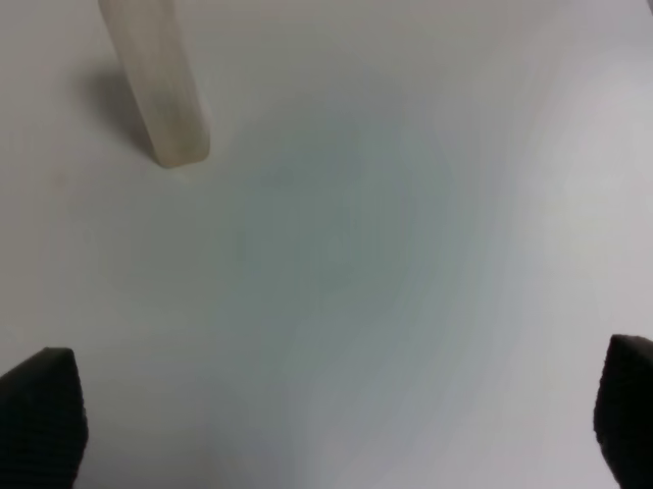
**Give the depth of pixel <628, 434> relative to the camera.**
112 mm

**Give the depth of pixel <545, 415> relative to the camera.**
355 mm

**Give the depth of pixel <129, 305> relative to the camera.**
390 mm

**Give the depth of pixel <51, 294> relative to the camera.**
393 mm

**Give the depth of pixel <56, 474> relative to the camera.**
108 mm

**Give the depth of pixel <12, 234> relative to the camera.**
421 mm

